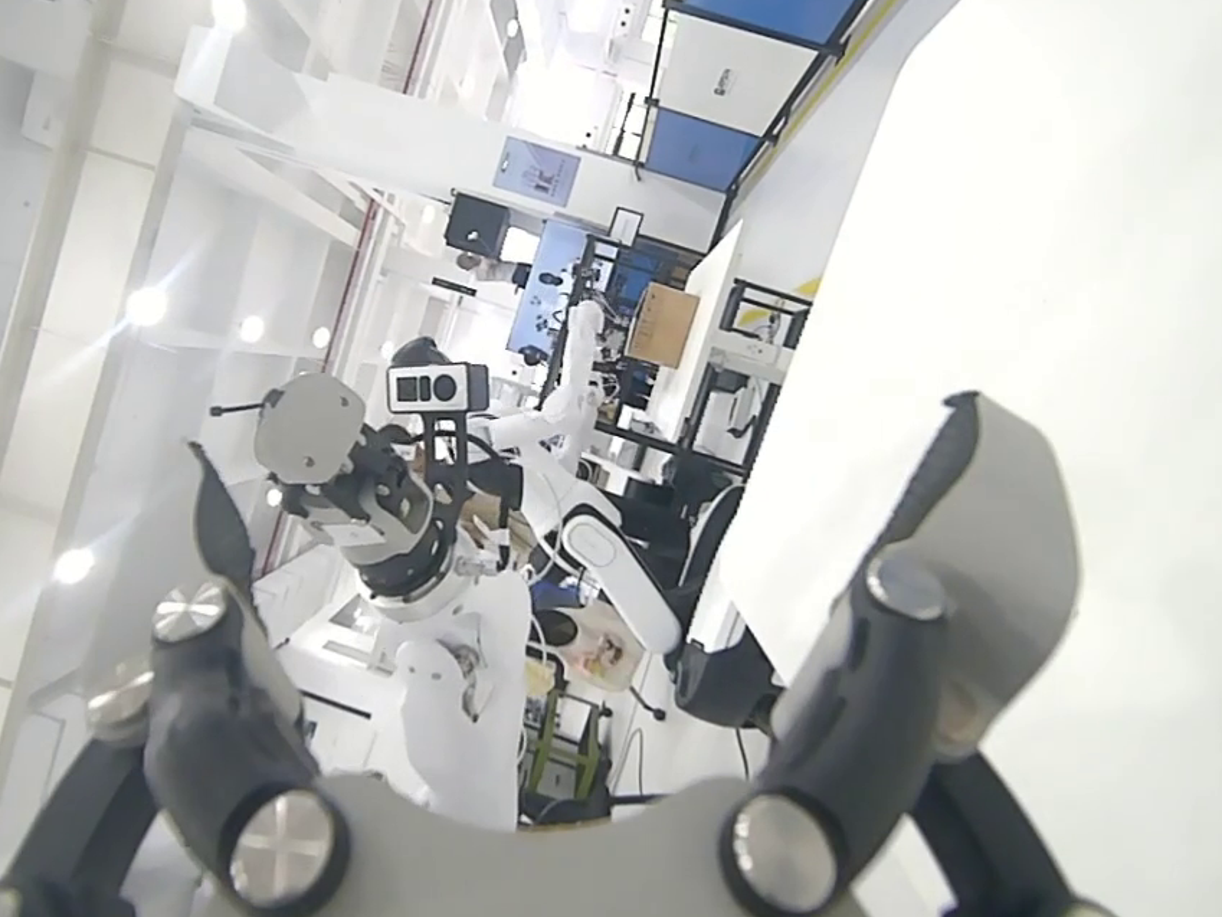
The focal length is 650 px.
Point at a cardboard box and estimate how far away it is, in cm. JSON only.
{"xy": [665, 313], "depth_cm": 192.3}
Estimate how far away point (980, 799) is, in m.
0.081
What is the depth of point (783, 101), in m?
3.910
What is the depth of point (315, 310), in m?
4.766
